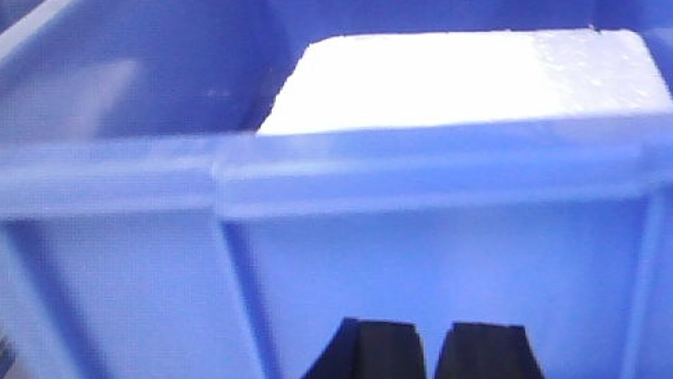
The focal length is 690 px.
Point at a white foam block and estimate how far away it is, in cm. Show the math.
Pixel: (463, 81)
Opposite edges: (282, 87), (655, 65)
Span in the image = sqrt((655 - 282)^2 + (87 - 65)^2) = 374 px
True span ≈ 25.7 cm
Depth = focal length * true span / span in the image = 690 * 25.7 / 374 = 47.4 cm
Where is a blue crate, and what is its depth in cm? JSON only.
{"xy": [428, 236], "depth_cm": 23.0}
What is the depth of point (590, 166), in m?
0.206
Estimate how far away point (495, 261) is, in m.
0.238
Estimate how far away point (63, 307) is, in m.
0.251
